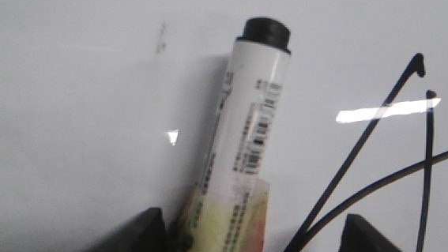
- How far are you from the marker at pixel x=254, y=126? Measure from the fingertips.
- 3.9 centimeters
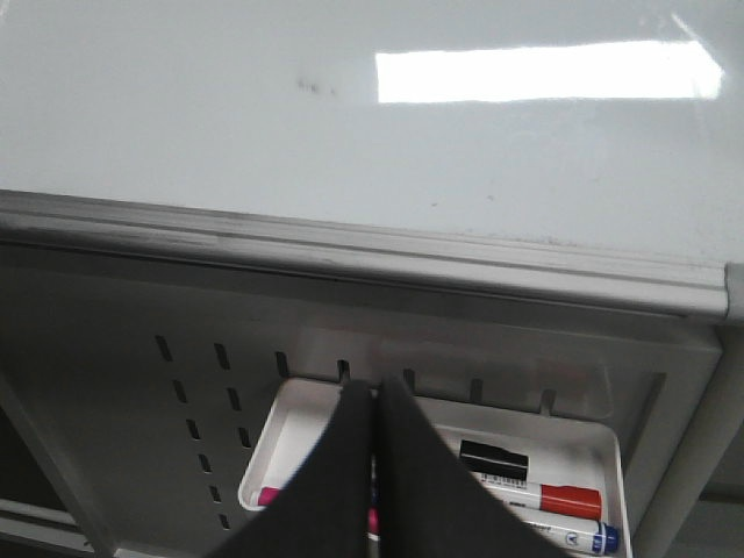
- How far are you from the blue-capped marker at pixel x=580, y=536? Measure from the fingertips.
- 23.2 centimeters
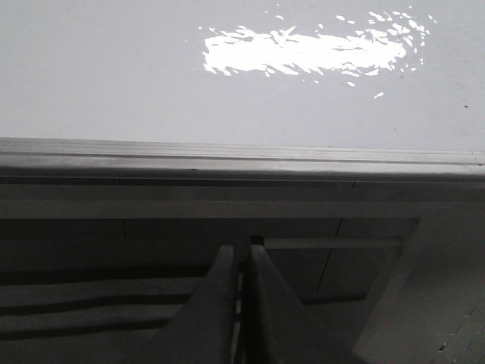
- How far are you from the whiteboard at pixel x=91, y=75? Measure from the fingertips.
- 17.8 centimeters
